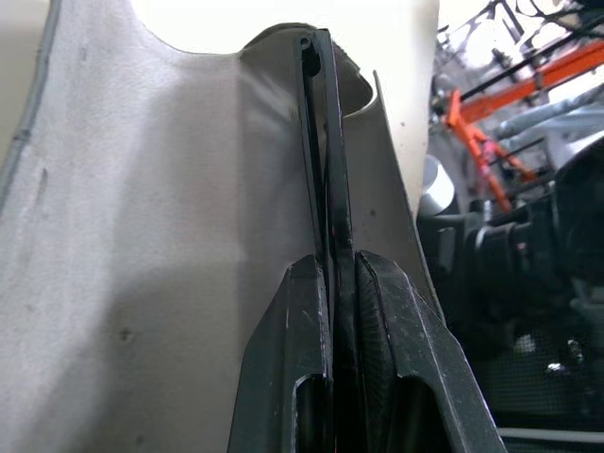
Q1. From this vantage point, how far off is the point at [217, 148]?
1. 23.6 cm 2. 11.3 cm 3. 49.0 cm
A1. 2.

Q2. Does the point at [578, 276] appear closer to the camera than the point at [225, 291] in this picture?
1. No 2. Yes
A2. 1.

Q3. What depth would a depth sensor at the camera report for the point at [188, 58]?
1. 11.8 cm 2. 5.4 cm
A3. 1.

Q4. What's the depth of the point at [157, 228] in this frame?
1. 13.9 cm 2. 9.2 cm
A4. 2.

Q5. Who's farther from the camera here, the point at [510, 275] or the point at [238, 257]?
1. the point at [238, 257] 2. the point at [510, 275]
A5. 2.

